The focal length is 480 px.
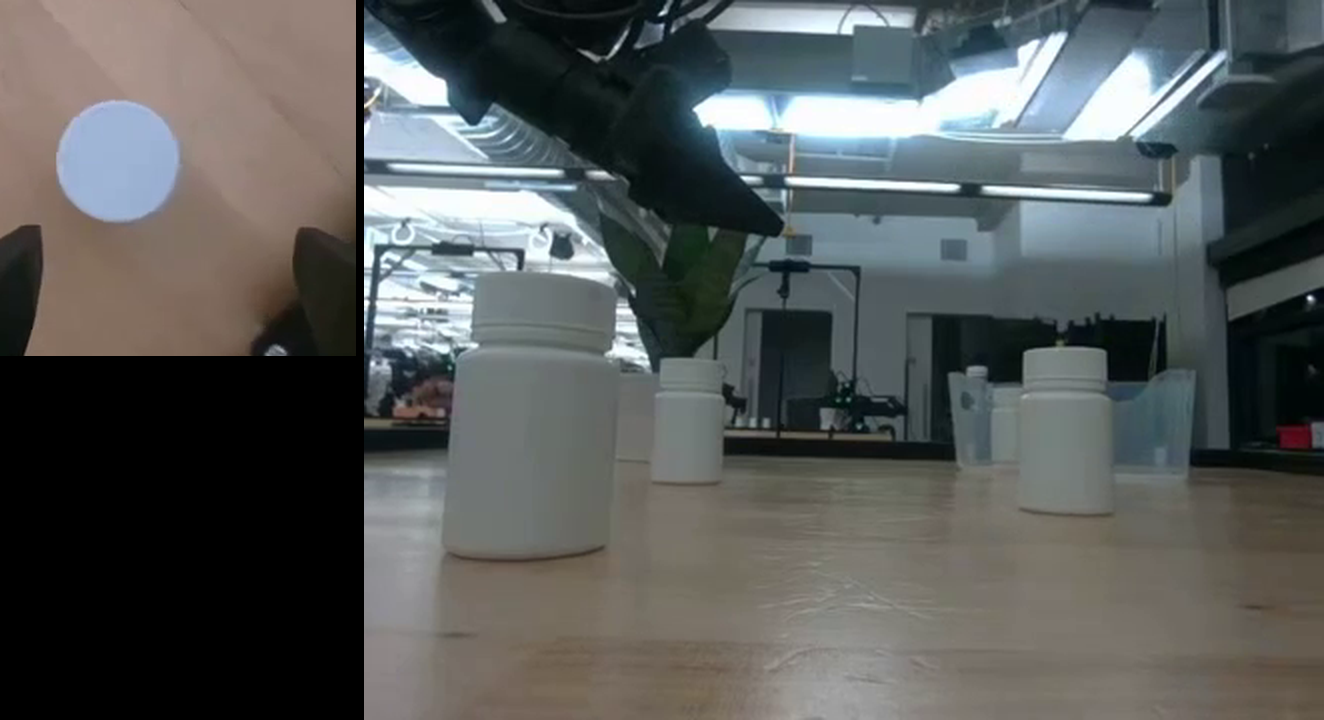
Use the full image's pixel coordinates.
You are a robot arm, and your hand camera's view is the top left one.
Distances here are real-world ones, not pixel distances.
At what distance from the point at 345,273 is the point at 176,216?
0.13 meters

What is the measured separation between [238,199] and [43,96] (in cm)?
9.6

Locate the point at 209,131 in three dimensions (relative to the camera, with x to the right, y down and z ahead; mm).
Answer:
(13, -20, 213)

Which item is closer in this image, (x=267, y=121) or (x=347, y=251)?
(x=347, y=251)

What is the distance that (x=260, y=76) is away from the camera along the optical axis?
0.707ft

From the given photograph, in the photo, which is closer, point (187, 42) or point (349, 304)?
point (349, 304)

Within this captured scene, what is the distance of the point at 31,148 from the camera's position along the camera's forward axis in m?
0.20

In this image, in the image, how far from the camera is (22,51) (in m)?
0.20

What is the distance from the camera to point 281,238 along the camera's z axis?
22.1cm

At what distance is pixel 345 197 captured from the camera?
0.741 ft

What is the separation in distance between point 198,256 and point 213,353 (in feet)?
0.15

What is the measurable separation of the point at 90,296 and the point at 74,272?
1.3 centimetres

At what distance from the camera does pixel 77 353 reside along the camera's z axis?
0.678 ft

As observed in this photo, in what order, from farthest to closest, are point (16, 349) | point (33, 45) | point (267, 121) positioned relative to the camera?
point (267, 121), point (33, 45), point (16, 349)

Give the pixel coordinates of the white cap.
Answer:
(120,161)

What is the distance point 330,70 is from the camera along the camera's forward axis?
8.71 inches

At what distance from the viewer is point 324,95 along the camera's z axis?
221 millimetres

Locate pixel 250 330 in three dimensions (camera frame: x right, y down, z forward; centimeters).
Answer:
(3.2, 6.8, 22.1)
